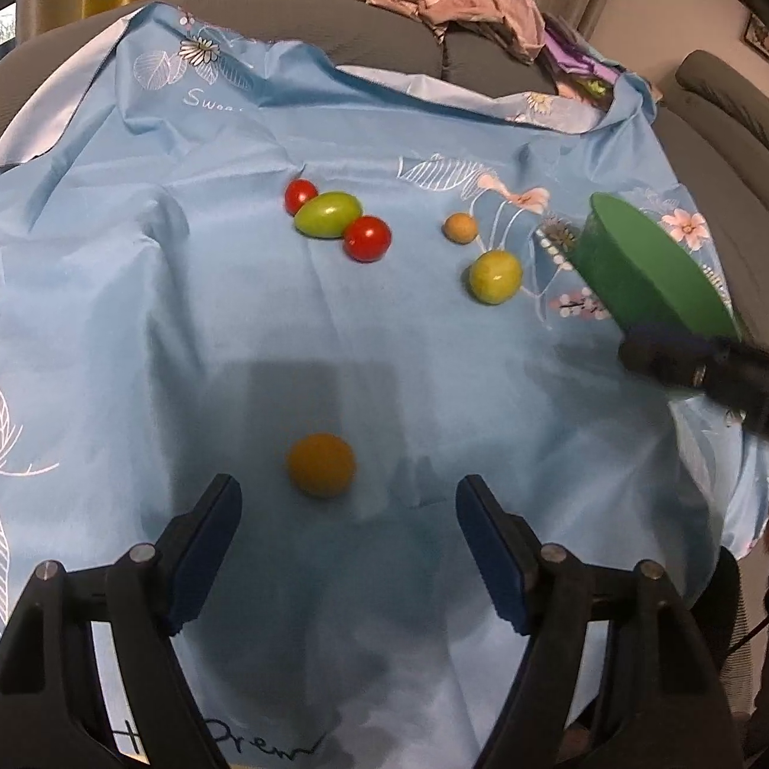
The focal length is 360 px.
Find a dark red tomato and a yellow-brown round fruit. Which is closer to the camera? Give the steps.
Dark red tomato: at (368, 236), depth ≈ 21.3 cm
Yellow-brown round fruit: at (322, 463), depth ≈ 13.9 cm
Compare the depths: 13.9 < 21.3
Answer: yellow-brown round fruit
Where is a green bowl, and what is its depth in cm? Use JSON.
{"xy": [640, 273], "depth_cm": 17.3}
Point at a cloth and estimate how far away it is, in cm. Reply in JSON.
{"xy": [124, 324], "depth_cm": 14.6}
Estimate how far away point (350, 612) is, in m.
0.12
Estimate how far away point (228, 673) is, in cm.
9.6
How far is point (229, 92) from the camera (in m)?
0.35
